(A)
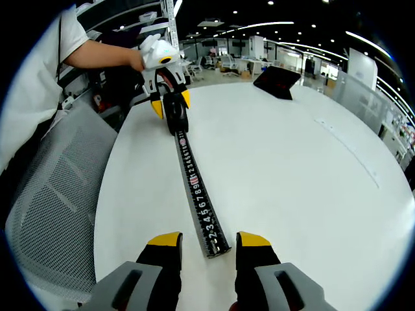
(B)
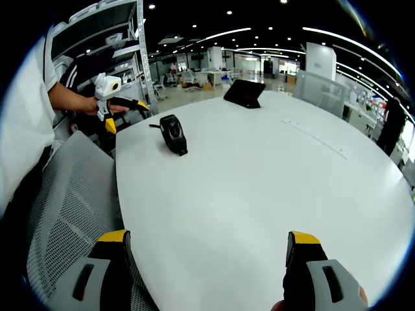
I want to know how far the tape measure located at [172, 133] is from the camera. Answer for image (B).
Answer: 31.5 cm.
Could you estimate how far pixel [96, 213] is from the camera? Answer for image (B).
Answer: 17.9 cm.
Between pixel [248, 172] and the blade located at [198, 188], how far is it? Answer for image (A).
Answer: 8.1 cm.
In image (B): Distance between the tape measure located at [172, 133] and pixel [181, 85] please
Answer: 479.6 cm.
